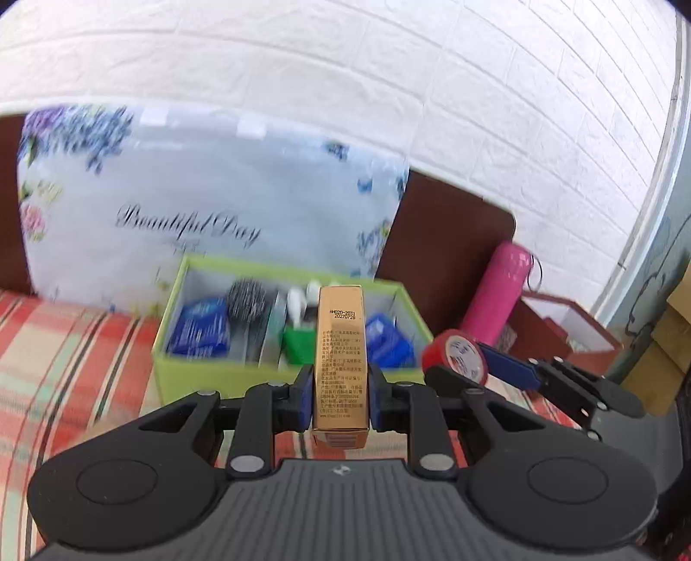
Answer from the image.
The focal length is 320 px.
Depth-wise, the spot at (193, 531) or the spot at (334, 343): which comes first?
the spot at (193, 531)

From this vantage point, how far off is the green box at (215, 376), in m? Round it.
0.24 metres

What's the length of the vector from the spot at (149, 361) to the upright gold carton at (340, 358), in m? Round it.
0.28 metres

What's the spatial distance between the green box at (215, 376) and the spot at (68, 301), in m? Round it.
0.30 metres

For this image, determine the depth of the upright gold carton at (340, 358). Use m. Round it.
0.14 metres

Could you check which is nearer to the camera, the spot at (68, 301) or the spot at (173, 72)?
the spot at (173, 72)

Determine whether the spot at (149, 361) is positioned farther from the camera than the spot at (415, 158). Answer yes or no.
no

